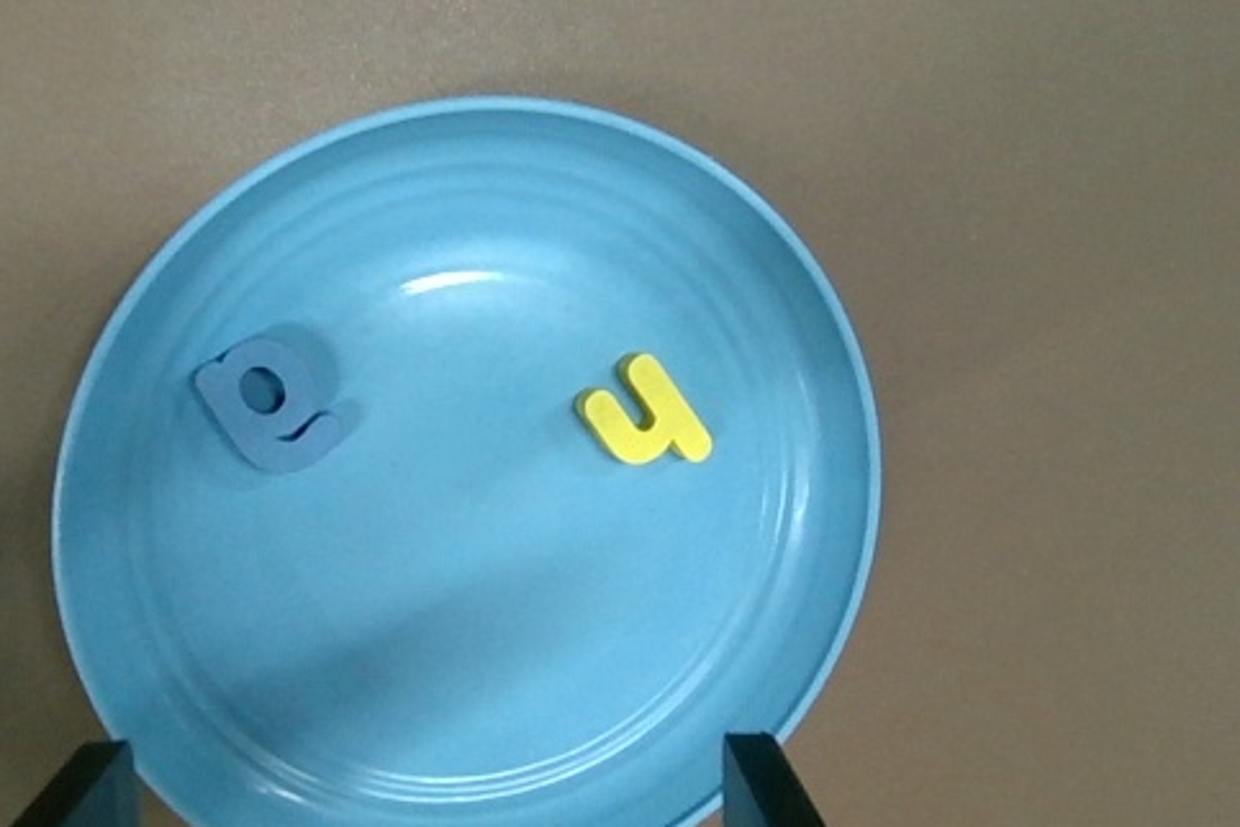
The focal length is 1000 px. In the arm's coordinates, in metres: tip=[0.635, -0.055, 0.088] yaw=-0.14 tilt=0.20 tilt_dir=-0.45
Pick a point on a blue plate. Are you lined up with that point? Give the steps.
Blue plate: at (437, 666)
Going straight down, the gripper lands at: (383, 570)
Error right in the image ≈ 0.013 m
Error up in the image ≈ -0.026 m
Image right, in the arm's axes = (cos(yaw), sin(yaw)) = (cos(-0.14), sin(-0.14)) = (0.990, -0.140)
Image up, in the arm's axes = (-sin(yaw), cos(yaw)) = (0.140, 0.990)
Move = error right * image right + error up * image up = 0.013 * (0.990, -0.140) + (-0.026) * (0.140, 0.990) = (0.009, -0.028) m
Target = tip + move = (0.635, -0.055) + (0.009, -0.028) = (0.644, -0.083) m
Length of the move = sqrt(0.009^2 + (-0.028)^2) = 0.029 m
Lined up (within 0.02 m)? 0.029 >= 0.02, so no
